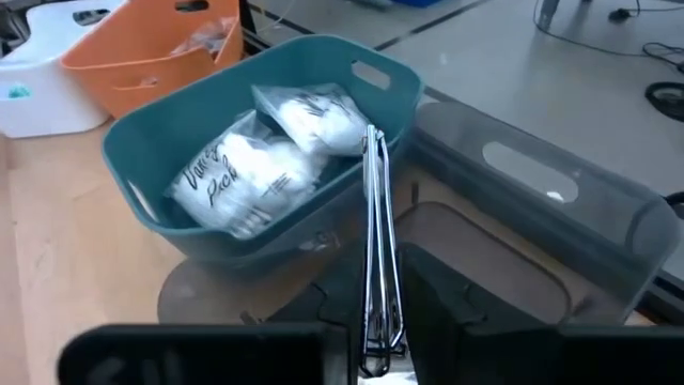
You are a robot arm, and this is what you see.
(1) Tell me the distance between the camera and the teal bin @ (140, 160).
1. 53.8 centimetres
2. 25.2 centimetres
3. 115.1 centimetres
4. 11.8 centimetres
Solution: 2
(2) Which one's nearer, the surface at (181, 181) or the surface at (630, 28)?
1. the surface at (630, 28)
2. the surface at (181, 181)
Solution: 2
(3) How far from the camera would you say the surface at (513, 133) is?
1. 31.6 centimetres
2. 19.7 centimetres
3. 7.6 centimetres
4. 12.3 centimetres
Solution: 2
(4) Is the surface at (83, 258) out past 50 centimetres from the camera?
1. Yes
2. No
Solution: 2
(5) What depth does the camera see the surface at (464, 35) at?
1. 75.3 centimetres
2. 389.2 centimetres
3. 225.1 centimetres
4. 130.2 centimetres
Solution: 3
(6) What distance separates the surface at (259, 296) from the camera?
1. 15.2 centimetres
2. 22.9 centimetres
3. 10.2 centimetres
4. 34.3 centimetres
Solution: 2
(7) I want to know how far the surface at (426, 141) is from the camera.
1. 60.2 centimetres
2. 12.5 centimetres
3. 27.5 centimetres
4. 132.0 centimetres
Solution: 3
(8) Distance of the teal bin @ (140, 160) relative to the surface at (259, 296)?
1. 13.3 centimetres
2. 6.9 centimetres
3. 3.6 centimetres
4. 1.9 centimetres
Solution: 1
